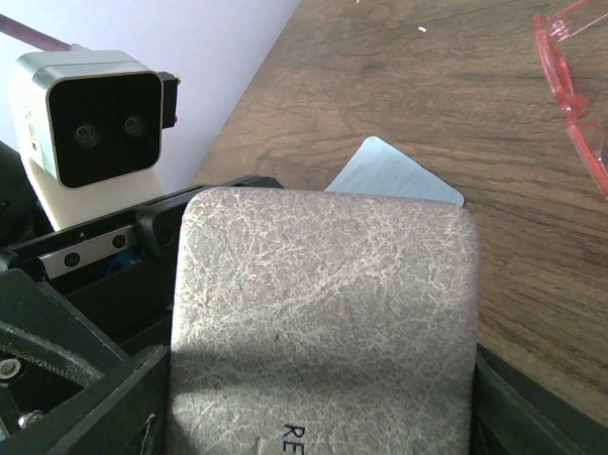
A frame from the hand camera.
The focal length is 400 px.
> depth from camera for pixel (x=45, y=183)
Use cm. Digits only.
15
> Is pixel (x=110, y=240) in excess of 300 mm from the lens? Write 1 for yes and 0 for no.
0
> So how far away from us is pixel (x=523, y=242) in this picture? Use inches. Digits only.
9
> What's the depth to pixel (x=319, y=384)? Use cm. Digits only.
8
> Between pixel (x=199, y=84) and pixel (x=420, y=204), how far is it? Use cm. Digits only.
72
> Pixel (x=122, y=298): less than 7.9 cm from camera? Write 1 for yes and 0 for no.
0
